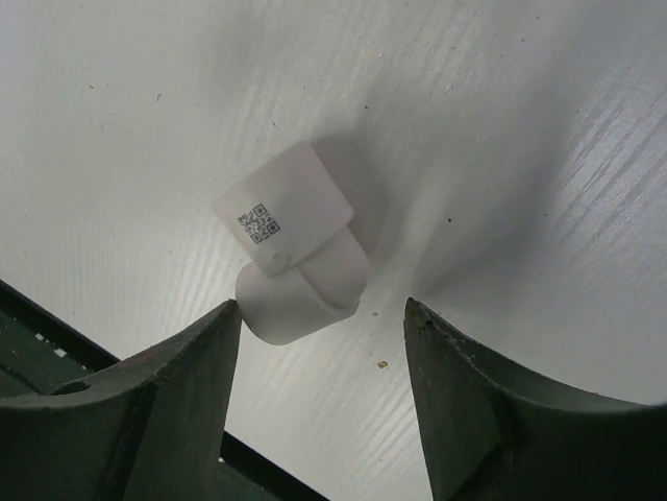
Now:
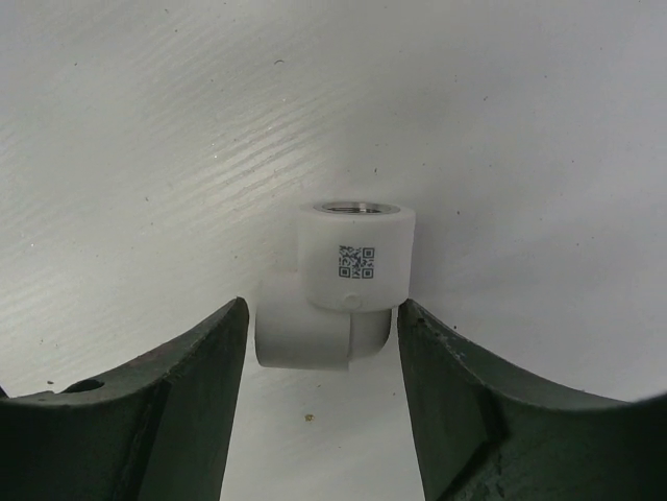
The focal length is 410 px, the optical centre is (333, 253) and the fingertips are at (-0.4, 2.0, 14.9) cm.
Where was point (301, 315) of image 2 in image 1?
[266, 287]
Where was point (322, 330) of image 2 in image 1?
[288, 293]
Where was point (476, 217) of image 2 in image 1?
[386, 100]
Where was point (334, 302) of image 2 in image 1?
[270, 266]
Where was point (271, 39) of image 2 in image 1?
[144, 84]
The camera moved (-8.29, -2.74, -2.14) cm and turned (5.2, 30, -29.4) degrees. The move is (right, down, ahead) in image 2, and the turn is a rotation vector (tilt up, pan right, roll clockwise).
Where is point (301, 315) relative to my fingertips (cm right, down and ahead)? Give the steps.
In image 1: (266, 287)
Lens distortion: small
Without the rotation = (266, 287) rotated by (-5.2, -30, 29.4) degrees = (-16, 225)
Disparity in x = -16 - 301 = -317 px
Pixels from centre = -16 - 333 = -349 px
Depth = (focal length · move right - pixels from centre · move ahead) / disparity = (410 · (-8.29) - (-349) · (-2.14)) / (-317) = (-3398.9 - 746.86) / (-317) = -4145.76 / (-317) = 13.1 cm
Right of the camera = (x - centre x) · depth / focal length = (301 - 333) · 13.1 / 410 = -1.0 cm
Down from the camera = (y - centre y) · depth / focal length = (315 - 253) · 13.1 / 410 = 2.0 cm
From the fingertips = (right, down, depth) - fingertips = (-1.0, 2.0, 13.1) - (-0.4, 2.0, 14.9) = (-0.6, 0.0, -1.8) cm
Between the fingers? maybe
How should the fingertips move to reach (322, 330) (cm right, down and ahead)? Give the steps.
In image 1: (288, 293)
Lens distortion: small
Without the rotation = (288, 293) rotated by (-5.2, -30, 29.4) degrees = (11, 246)
Disparity in x = 11 - 322 = -311 px
Pixels from centre = 11 - 333 = -322 px
Depth = (focal length · move right - pixels from centre · move ahead) / disparity = (410 · (-8.29) - (-322) · (-2.14)) / (-311) = (-3398.9 - 689.08) / (-311) = -4087.98 / (-311) = 13.1 cm
Right of the camera = (x - centre x) · depth / focal length = (322 - 333) · 13.1 / 410 = -0.4 cm
Down from the camera = (y - centre y) · depth / focal length = (330 - 253) · 13.1 / 410 = 2.5 cm
From the fingertips = (right, down, depth) - fingertips = (-0.4, 2.5, 13.1) - (-0.4, 2.0, 14.9) = (0.0, 0.5, -1.8) cm
Between the fingers? maybe
